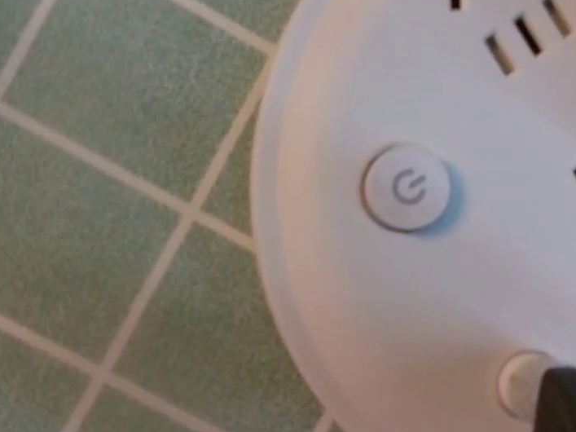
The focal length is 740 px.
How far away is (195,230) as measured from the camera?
0.519ft

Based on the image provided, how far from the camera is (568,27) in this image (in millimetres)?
133

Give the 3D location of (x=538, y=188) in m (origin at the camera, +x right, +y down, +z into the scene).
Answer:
(0.045, -0.005, 0.132)

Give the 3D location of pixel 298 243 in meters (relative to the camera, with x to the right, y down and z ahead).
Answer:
(0.002, 0.005, 0.132)

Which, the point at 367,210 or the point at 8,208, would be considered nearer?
the point at 367,210

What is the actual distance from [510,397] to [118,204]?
0.286 feet

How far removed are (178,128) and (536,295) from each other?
0.080 m

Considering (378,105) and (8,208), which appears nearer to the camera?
(378,105)

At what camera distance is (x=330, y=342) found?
0.434 feet

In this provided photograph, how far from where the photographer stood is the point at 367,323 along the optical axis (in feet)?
0.429

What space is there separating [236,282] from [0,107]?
0.061 metres

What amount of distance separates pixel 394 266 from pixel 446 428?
0.031 metres

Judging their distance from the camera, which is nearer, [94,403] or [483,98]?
[483,98]

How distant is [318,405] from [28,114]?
8.7 cm

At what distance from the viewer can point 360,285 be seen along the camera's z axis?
5.14 inches

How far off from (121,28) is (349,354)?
83 millimetres

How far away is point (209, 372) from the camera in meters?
0.158

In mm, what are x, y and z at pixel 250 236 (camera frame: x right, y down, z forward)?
(-8, 4, 159)

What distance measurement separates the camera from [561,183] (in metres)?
0.132

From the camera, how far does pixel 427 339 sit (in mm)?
131

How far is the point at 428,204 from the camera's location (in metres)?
0.128
